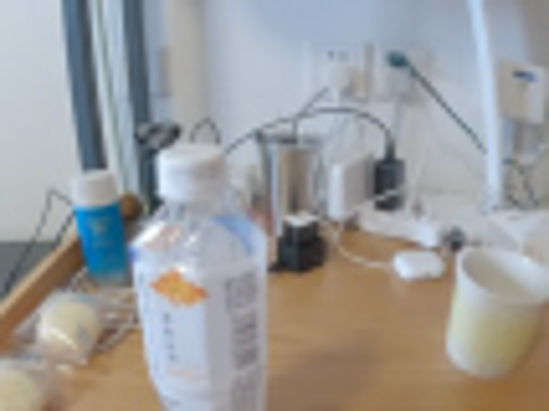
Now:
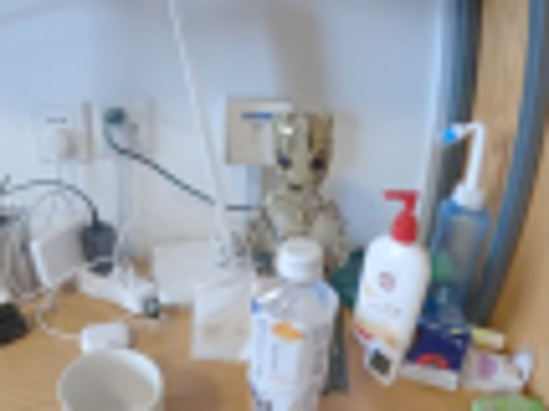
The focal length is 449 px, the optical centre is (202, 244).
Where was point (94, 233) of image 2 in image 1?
[390, 165]
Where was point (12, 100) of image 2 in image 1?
[289, 31]
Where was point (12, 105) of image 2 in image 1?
[289, 36]
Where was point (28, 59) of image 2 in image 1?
out of view
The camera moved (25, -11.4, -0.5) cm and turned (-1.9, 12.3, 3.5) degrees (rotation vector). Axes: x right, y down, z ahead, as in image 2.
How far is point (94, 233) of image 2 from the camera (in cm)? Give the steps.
Same point in image 1: (390, 165)
Lens distortion: too large to triangulate
Estimated depth: about 56.6 cm
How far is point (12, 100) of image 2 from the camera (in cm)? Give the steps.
Same point in image 1: (289, 31)
Lens distortion: too large to triangulate
Estimated depth: about 57.5 cm
